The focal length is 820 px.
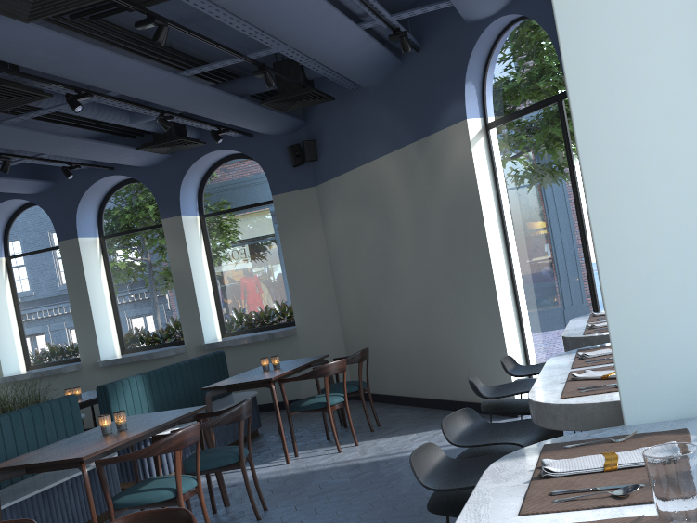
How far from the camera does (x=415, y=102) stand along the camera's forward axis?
7963 millimetres

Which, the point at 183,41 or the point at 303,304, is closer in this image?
the point at 183,41

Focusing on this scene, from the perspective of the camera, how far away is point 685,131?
1.86 m

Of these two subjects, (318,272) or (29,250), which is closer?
(318,272)

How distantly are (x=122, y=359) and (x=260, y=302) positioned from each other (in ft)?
6.32

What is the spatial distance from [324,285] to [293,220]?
898mm

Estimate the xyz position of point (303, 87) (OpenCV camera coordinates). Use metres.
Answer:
(-0.46, -1.76, 8.50)

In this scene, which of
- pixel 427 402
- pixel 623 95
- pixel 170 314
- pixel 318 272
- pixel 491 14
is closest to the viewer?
pixel 623 95

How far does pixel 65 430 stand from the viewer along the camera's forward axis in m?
6.59

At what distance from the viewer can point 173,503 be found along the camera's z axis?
4742mm

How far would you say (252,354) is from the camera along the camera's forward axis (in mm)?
10590

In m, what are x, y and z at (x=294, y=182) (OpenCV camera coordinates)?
(-0.66, -0.98, 10.32)

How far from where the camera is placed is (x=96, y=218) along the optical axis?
38.6 ft

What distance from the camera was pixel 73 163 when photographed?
33.9 ft

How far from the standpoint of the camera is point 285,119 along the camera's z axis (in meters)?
9.66

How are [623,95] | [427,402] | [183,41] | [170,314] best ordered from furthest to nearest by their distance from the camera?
1. [170,314]
2. [427,402]
3. [183,41]
4. [623,95]

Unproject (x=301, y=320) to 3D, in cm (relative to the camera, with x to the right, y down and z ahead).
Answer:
(-59, 74, 1036)

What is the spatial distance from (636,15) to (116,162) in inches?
357

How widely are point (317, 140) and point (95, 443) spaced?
5.66m

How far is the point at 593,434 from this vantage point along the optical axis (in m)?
1.90

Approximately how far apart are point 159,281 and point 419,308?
4.55 m

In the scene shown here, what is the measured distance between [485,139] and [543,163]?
2.47 feet
